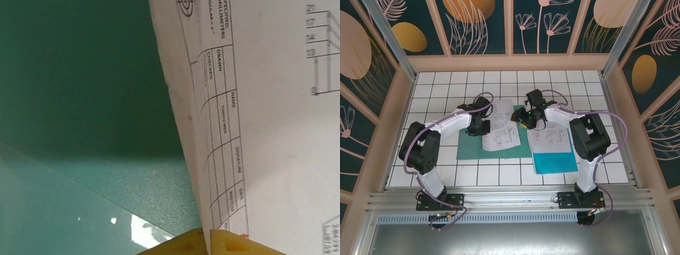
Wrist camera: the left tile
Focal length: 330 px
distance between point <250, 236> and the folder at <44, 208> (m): 0.078
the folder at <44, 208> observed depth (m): 0.130
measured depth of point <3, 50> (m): 0.116
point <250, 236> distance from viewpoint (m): 0.123
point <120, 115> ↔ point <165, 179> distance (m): 0.029
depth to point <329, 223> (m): 0.122
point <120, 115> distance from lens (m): 0.120
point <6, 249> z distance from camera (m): 0.135
